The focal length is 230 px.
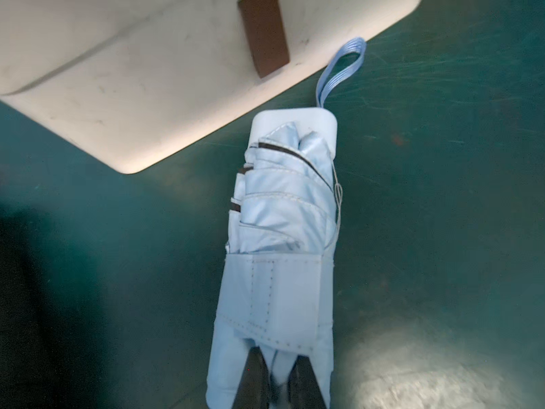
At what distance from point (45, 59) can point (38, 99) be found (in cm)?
2.1

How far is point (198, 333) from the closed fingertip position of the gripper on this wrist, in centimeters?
6.6

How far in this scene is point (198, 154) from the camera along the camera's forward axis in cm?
16.8

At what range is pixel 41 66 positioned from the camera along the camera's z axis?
100 mm

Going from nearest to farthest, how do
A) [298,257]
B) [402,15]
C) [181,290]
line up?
[298,257], [181,290], [402,15]

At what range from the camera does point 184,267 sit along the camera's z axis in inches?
5.80

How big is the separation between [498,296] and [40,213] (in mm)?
310

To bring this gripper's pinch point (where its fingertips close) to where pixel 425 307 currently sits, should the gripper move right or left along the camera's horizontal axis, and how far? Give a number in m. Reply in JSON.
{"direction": "right", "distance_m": 0.080}

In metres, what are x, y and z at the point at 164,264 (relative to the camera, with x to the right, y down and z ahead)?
(-0.071, 0.037, 0.150)

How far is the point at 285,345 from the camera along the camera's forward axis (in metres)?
0.08

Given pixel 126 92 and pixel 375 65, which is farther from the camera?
pixel 375 65

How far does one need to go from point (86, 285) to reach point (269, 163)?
151mm

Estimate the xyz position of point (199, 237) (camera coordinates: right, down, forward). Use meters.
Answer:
(-0.048, 0.021, 0.151)

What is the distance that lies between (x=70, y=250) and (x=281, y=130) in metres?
0.17

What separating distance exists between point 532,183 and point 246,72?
0.18 meters

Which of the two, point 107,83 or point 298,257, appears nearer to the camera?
point 298,257

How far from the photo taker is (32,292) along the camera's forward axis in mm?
163

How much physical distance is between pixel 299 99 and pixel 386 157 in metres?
0.07

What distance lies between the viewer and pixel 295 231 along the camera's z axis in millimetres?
95

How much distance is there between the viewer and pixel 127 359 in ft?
0.45

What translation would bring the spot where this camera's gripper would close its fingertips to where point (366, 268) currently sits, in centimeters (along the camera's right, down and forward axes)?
(5.2, -2.1, 3.7)

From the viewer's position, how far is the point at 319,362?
0.266 feet

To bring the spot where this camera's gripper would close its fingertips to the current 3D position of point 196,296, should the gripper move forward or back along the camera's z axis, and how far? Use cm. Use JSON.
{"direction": "forward", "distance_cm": 4.9}

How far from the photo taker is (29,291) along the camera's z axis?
0.536 ft

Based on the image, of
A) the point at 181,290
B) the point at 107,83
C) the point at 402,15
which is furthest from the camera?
the point at 402,15

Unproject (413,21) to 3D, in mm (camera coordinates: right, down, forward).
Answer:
(100, -121, 167)

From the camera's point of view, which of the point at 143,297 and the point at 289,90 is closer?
the point at 143,297
